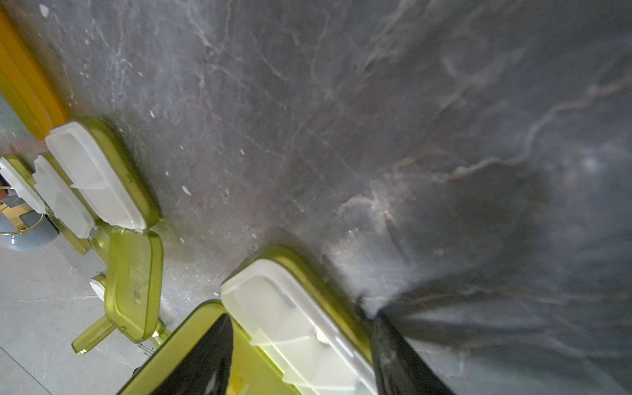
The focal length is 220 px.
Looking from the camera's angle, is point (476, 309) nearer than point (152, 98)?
Yes

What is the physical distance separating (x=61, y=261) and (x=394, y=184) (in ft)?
3.000

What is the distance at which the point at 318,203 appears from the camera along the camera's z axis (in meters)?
0.083

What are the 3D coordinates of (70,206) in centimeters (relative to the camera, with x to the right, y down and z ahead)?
(-21.0, 0.7, 19.8)

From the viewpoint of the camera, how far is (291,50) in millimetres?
62

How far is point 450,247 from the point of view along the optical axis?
0.218 feet

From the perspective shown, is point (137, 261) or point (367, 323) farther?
point (137, 261)

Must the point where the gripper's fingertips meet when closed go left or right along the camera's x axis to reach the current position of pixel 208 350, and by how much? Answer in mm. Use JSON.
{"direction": "left", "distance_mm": 32}

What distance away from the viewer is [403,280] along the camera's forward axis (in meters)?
0.081

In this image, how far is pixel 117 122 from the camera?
4.96 inches

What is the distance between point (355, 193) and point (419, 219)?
0.80 inches

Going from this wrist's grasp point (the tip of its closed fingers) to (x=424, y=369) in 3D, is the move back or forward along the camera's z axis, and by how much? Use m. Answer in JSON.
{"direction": "back", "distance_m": 0.032}

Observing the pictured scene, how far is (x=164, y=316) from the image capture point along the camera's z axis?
0.300m

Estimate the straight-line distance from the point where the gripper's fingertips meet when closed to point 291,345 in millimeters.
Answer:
25

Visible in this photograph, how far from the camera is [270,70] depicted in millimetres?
68

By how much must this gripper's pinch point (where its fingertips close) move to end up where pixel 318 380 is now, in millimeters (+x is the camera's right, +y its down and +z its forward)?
(6, 33, 14)

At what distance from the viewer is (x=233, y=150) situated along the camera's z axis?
9.1 cm

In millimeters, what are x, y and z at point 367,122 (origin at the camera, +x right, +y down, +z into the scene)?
(18, -20, 62)

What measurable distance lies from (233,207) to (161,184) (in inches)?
2.29

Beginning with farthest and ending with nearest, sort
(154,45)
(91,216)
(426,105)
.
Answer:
(91,216)
(154,45)
(426,105)

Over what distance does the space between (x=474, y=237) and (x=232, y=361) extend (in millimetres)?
141

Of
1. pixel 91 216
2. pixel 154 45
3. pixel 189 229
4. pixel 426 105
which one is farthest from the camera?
pixel 91 216

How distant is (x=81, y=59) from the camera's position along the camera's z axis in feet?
0.373

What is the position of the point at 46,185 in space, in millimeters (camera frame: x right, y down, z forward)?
(-234, -11, 201)

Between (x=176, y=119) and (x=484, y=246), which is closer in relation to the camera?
(x=484, y=246)

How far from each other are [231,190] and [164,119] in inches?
1.72

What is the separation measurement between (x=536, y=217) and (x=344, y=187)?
0.158 ft
